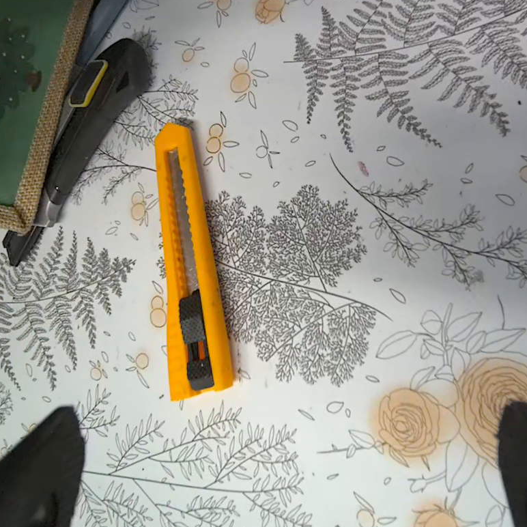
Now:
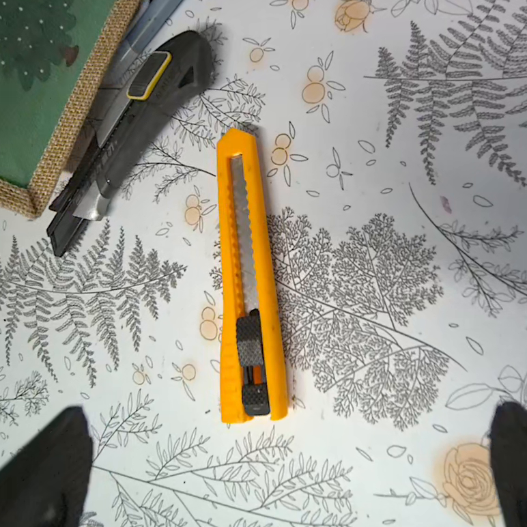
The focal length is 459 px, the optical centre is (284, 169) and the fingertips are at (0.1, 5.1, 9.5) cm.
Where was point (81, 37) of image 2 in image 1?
[41, 63]
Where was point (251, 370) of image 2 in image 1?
[195, 346]
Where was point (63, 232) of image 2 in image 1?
[17, 243]
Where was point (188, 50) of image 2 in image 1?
[122, 56]
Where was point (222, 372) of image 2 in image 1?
[169, 353]
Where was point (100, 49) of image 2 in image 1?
[59, 70]
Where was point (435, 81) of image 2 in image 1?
[346, 58]
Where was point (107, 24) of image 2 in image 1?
[62, 46]
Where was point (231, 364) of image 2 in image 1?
[176, 343]
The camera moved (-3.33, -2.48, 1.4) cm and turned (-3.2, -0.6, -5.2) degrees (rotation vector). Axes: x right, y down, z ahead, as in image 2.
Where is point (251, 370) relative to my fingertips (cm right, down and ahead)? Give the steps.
Same point in image 1: (195, 346)
Lens distortion: small
Without the rotation = (195, 346) rotated by (3.2, 0.6, 5.2) degrees = (187, 309)
Parallax in x = 187 − 251 = -64 px
Pixels from centre = 187 − 284 = -97 px
Depth = (focal length × move right − pixels from centre × move ahead) / parallax = (459 × (-3.33) − (-97) × 1.4) / (-64) = (-1528.47 − (-135.8)) / (-64) = -1392.67 / (-64) = 21.8 cm
Right of the camera ≈ -1.6 cm
Down from the camera ≈ 8.9 cm
Offset = (right, down, depth) − fingertips = (-1.6, 8.9, 21.8) − (0.1, 5.1, 9.5) = (-1.7, 3.8, 12.3) cm
If I closed now, would that point be between the fingertips? no
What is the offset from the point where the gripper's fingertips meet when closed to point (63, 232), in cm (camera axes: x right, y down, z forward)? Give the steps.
Same point in image 1: (17, 243)
Lens distortion: small
Without the rotation = (17, 243) rotated by (3.2, 0.6, 5.2) degrees = (21, 193)
Parallax in x = 21 − 63 = -42 px
Pixels from centre = 21 − 284 = -263 px
Depth = (focal length × move right − pixels from centre × move ahead) / parallax = (459 × (-3.33) − (-263) × 1.4) / (-42) = (-1528.47 − (-368.2)) / (-42) = -1160.27 / (-42) = 27.6 cm
Right of the camera ≈ -13.4 cm
Down from the camera ≈ 3.5 cm
Offset = (right, down, depth) − fingertips = (-13.4, 3.5, 27.6) − (0.1, 5.1, 9.5) = (-13.5, -1.6, 18.1) cm
If I closed now, would that point be between the fingertips? no
